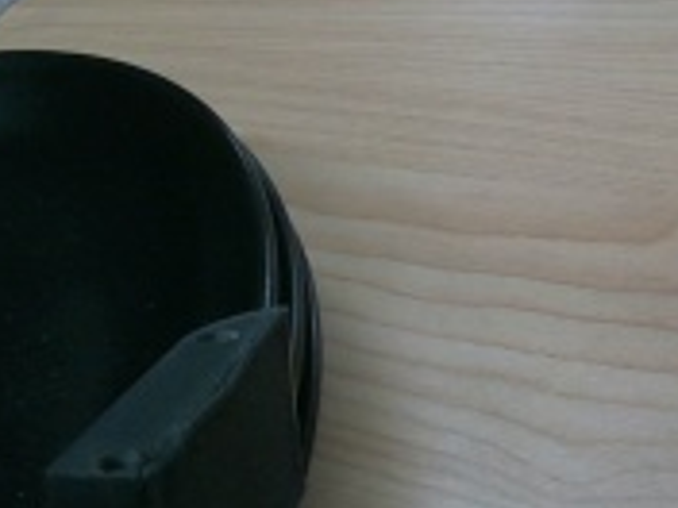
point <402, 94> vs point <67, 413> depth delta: 2.1 inches.
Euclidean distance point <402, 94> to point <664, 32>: 3.1 inches.
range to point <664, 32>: 9.1 inches.
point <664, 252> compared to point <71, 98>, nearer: Point <664, 252>.
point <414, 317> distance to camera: 7.6 inches.
